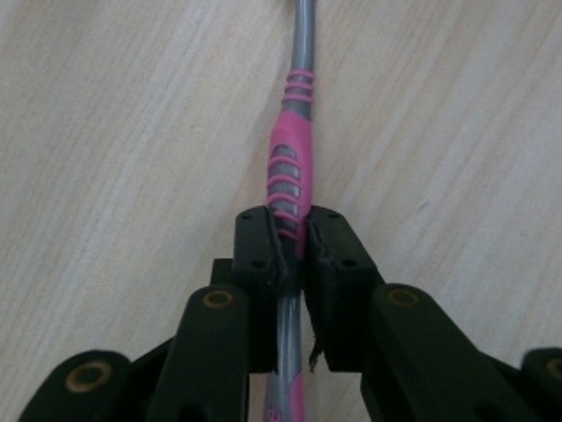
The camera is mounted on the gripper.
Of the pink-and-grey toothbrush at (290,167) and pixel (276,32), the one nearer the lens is the pink-and-grey toothbrush at (290,167).
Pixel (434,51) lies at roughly 0.11 metres from the camera.
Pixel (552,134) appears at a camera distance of 0.12 metres.
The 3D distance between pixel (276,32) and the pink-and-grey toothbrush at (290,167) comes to 0.05 metres.
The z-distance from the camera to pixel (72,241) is 0.11 metres.
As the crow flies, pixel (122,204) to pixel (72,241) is 0.02 metres.
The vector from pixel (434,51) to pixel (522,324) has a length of 0.08 metres.
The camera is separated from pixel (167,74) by 0.11 metres.
